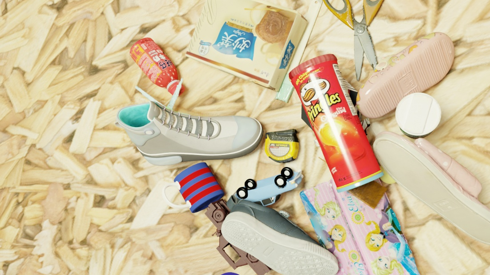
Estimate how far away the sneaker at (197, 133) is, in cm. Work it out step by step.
Edge pixels: (115, 121), (260, 143)
Real size across the line of sight ≈ 27.6 cm
Apparent size = √((260 - 115)² + (143 - 121)²) = 147 px
Focal length ≈ 410 px
Distance = focal length · real size / apparent size = 410 · 27.6 / 147 = 77.0 cm
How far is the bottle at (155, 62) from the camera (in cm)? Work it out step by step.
Edge pixels: (136, 41), (176, 88)
Real size across the line of sight ≈ 13.2 cm
Apparent size = √((176 - 136)² + (88 - 41)²) = 62 px
Distance = focal length · real size / apparent size = 410 · 13.2 / 62 = 87.3 cm
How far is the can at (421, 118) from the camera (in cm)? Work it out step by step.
Edge pixels: (395, 115), (441, 115)
Real size across the line of sight ≈ 7.8 cm
Apparent size = 441 - 395 = 46 px
Distance = focal length · real size / apparent size = 410 · 7.8 / 46 = 69.5 cm
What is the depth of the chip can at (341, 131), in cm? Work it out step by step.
Edge pixels: (309, 59), (360, 186)
Real size across the line of sight ≈ 22.6 cm
Apparent size = √((360 - 309)² + (186 - 59)²) = 137 px
Distance = focal length · real size / apparent size = 410 · 22.6 / 137 = 67.6 cm
